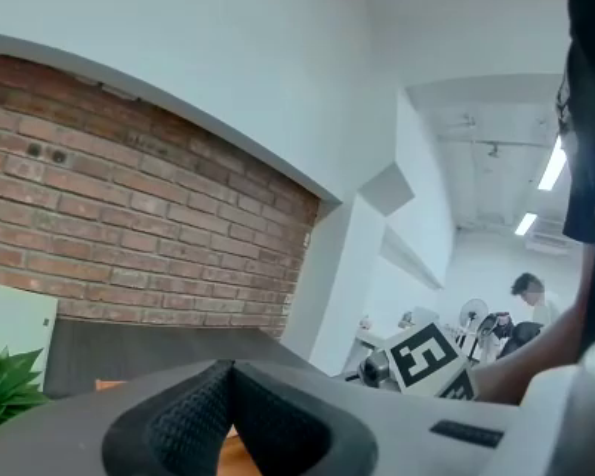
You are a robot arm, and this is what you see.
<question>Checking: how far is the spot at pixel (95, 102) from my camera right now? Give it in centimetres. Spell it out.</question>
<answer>forty-one centimetres</answer>
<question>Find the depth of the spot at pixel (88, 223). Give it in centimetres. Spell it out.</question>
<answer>forty-four centimetres</answer>
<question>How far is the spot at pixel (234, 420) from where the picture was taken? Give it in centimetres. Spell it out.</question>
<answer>nine centimetres</answer>
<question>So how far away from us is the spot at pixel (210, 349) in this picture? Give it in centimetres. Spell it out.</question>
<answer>sixty-three centimetres</answer>
